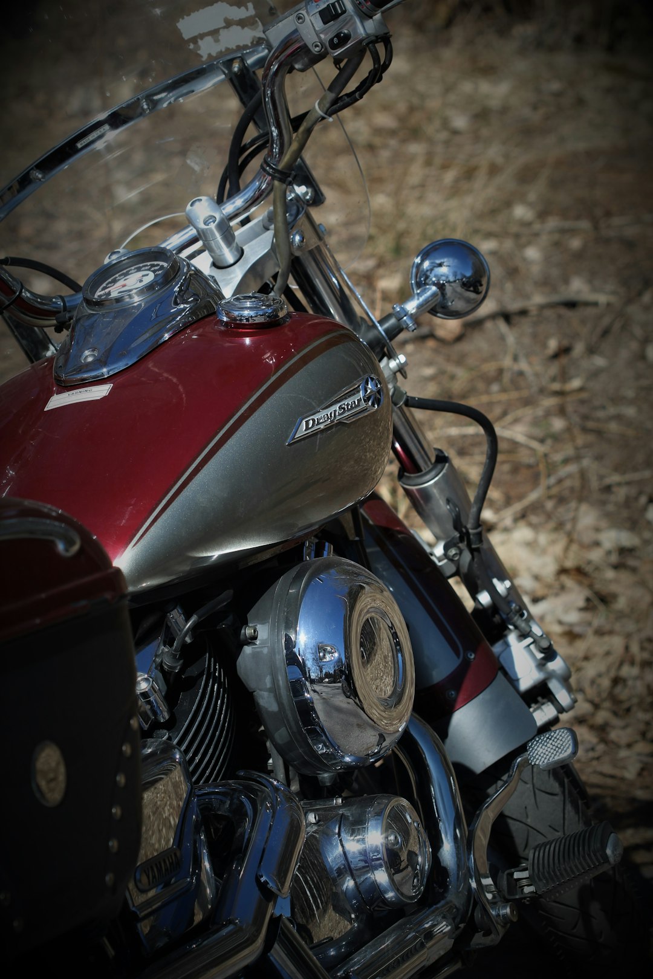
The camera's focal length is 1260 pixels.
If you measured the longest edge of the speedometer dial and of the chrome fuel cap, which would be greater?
speedometer dial
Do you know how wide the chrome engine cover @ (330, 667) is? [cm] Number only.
19
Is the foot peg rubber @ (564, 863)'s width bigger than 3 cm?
yes
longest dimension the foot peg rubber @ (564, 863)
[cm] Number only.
13
